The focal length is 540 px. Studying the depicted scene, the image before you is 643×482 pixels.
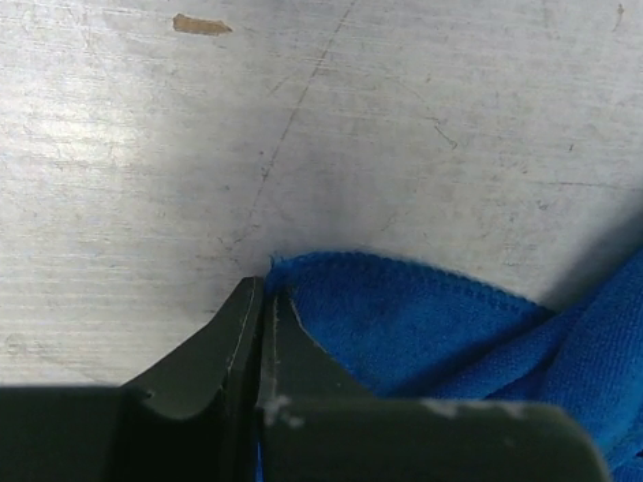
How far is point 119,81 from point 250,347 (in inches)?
2.66

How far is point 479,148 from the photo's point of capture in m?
0.140

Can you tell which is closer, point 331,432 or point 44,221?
point 331,432

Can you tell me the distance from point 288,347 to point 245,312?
0.024m

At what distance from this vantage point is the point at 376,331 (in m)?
0.165

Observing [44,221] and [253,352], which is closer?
[253,352]

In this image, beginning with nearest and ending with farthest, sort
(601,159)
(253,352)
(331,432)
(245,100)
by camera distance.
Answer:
1. (331,432)
2. (253,352)
3. (245,100)
4. (601,159)

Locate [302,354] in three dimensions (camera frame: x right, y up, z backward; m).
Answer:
(-0.003, -0.019, -0.093)

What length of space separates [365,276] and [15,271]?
95mm

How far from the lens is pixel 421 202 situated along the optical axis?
14.6 cm

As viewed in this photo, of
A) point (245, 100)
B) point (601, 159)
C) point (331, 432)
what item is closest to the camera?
point (331, 432)

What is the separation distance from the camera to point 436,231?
0.151 meters

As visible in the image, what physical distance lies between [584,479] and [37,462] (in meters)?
0.031

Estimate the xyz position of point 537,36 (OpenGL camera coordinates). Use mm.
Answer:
(50, 48, -128)

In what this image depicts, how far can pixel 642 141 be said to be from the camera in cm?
14.6

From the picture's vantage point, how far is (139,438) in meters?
0.041

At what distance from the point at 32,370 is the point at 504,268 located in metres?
0.144

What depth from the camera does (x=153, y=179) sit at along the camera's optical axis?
0.428 ft

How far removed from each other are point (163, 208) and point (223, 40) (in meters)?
0.044

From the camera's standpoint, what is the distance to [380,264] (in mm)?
153

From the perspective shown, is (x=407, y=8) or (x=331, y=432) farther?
(x=407, y=8)

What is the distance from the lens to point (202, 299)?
0.494ft

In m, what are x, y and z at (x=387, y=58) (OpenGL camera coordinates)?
(0.015, 0.042, -0.125)
